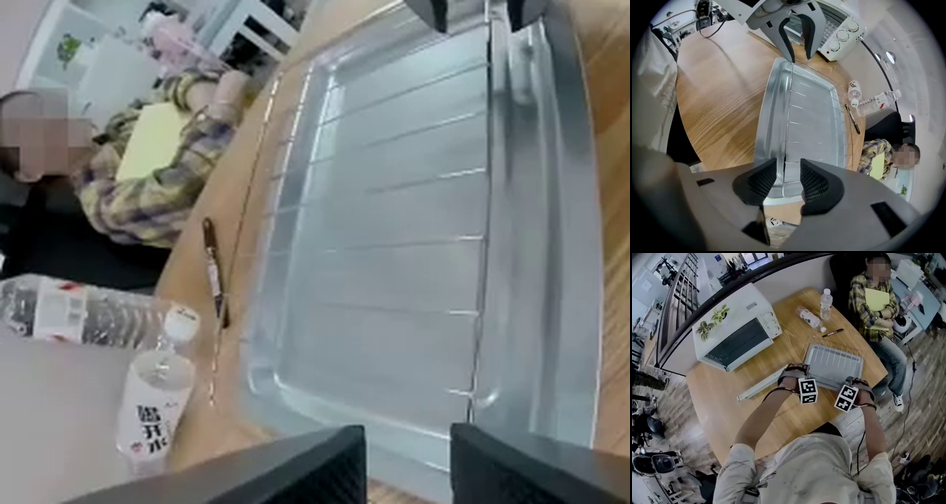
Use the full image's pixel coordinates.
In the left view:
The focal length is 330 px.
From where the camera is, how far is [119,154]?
2.340 feet

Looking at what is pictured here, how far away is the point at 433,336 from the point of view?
0.149 meters

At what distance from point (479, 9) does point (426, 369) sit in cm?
23.3

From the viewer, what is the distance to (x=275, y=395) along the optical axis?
21.5cm

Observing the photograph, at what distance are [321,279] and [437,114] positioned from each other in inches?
5.07

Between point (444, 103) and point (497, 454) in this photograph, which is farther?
point (444, 103)

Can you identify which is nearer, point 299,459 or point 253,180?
point 299,459

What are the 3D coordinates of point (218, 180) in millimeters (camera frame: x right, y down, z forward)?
(-118, -86, 409)

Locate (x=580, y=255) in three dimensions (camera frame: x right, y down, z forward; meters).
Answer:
(0.100, 0.000, 0.100)

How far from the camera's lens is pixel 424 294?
0.521 feet

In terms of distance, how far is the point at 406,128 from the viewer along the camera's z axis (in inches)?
7.85

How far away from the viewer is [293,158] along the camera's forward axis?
272mm

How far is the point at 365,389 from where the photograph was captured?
172mm

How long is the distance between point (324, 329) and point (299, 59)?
0.294 m

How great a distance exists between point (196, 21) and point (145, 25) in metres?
0.243

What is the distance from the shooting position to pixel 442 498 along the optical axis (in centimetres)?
10.8

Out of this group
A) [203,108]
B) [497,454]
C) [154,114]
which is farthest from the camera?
[154,114]
